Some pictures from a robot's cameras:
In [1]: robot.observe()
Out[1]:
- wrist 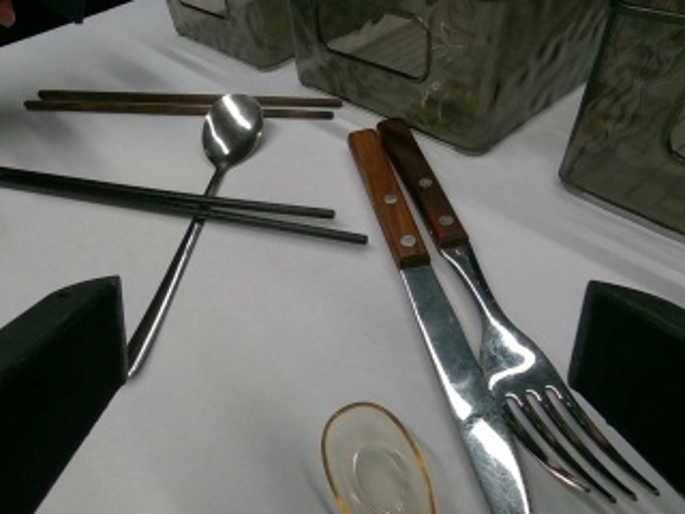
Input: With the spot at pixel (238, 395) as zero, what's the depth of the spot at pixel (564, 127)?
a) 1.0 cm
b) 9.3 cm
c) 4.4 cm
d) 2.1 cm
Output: b) 9.3 cm
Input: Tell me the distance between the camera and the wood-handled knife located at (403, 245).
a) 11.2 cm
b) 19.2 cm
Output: b) 19.2 cm
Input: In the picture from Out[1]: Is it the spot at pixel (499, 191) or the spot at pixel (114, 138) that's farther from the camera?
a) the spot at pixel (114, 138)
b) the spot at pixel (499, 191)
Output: a) the spot at pixel (114, 138)
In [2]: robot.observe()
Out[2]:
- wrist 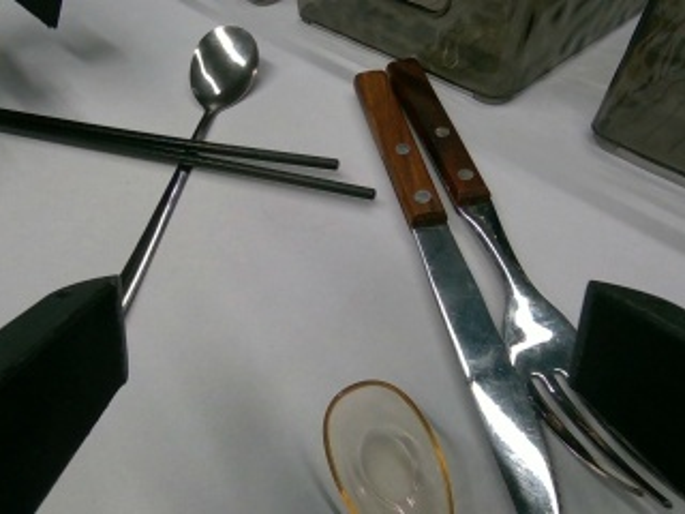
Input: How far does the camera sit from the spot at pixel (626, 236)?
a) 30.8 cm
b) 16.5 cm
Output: b) 16.5 cm
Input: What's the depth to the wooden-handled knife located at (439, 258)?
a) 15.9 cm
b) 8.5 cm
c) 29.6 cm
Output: a) 15.9 cm
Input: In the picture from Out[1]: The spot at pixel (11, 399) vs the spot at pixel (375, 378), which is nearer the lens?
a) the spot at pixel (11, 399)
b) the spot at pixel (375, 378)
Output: a) the spot at pixel (11, 399)
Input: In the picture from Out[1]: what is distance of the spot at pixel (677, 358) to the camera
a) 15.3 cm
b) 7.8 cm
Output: b) 7.8 cm
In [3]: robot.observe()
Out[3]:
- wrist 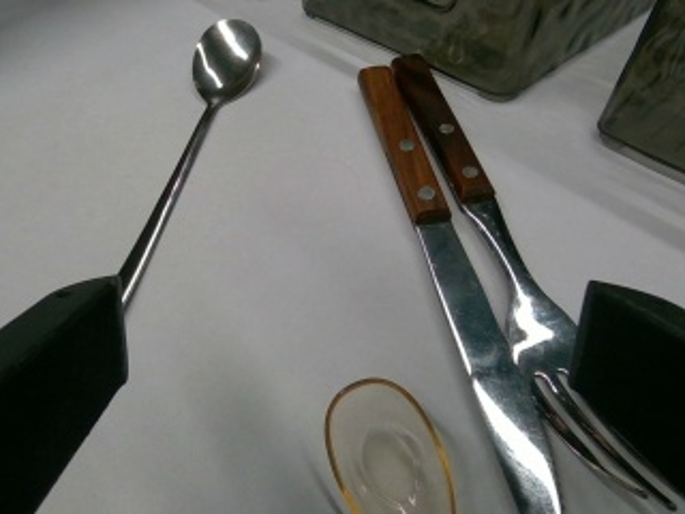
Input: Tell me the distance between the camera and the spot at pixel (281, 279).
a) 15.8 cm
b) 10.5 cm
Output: a) 15.8 cm
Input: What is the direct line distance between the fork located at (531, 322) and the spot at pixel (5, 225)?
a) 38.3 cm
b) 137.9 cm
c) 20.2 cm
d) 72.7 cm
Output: c) 20.2 cm
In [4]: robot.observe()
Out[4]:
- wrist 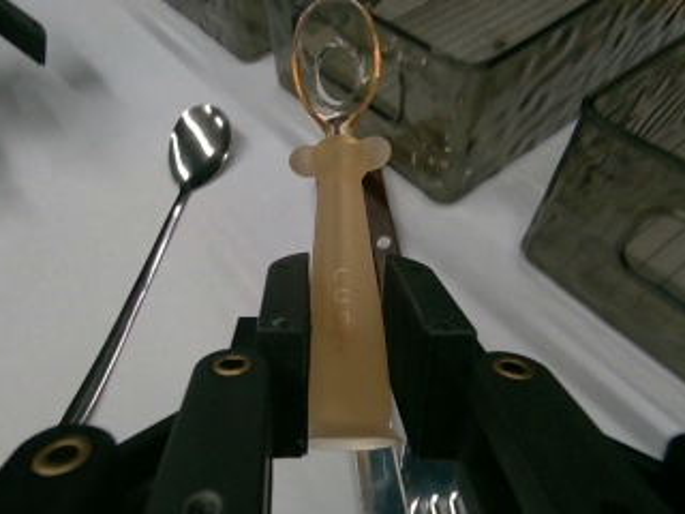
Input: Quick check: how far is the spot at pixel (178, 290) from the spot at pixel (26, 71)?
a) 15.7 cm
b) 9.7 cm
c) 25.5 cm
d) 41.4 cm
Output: c) 25.5 cm
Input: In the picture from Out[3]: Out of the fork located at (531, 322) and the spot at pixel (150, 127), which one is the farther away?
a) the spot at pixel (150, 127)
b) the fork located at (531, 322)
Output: a) the spot at pixel (150, 127)
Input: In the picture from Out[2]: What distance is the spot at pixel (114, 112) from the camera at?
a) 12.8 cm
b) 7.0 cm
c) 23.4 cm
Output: c) 23.4 cm
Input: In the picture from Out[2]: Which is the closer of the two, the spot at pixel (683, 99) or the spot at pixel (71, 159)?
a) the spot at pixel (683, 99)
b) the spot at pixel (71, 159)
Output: a) the spot at pixel (683, 99)
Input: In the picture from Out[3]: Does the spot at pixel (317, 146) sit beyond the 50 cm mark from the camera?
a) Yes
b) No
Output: b) No
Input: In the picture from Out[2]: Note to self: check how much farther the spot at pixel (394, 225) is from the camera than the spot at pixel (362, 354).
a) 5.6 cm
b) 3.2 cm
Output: b) 3.2 cm
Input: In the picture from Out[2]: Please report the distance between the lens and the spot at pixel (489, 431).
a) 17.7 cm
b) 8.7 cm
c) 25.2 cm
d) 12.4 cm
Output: d) 12.4 cm
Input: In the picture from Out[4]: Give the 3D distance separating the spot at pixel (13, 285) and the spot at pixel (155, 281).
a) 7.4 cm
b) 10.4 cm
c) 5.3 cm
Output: a) 7.4 cm
